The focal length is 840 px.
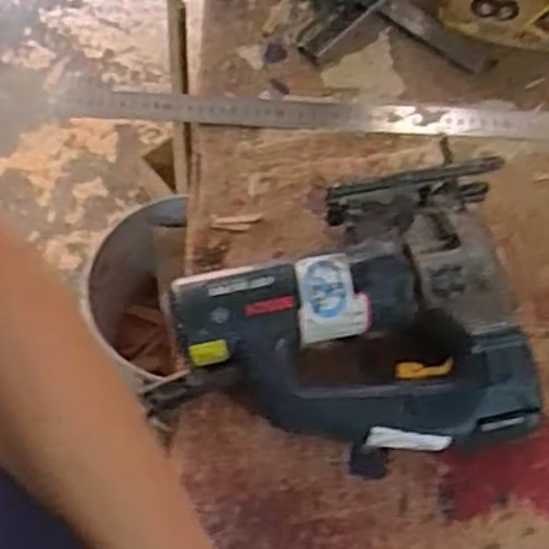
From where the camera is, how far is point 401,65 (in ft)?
2.40

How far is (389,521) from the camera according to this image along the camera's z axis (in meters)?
0.57

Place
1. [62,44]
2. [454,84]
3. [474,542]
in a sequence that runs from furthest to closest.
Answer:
[62,44] → [454,84] → [474,542]

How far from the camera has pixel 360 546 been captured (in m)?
0.57

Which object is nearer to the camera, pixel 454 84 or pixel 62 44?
pixel 454 84

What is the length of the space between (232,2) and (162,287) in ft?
1.91

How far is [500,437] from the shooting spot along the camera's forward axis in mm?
573

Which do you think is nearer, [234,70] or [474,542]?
[474,542]

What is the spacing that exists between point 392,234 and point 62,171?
41.43 inches

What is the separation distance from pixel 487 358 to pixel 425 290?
0.06 m

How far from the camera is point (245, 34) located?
0.75 meters

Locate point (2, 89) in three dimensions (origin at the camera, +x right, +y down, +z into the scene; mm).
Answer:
(-531, -359, 1612)

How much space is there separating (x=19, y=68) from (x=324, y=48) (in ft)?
3.42

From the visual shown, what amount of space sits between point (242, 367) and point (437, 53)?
0.34 m

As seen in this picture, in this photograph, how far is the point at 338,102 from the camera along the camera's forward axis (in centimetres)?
71.5

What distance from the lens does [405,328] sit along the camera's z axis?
62.4 centimetres

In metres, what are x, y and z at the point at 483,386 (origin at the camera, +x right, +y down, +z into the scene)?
(0.138, 0.075, 0.566)

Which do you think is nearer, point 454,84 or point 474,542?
point 474,542

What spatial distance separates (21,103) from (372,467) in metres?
1.24

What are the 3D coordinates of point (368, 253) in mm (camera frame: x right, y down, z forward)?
(65, -14, 589)

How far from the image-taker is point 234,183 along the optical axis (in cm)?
68.6

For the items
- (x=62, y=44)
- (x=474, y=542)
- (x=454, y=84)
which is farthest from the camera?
(x=62, y=44)

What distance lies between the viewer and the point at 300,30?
744 millimetres
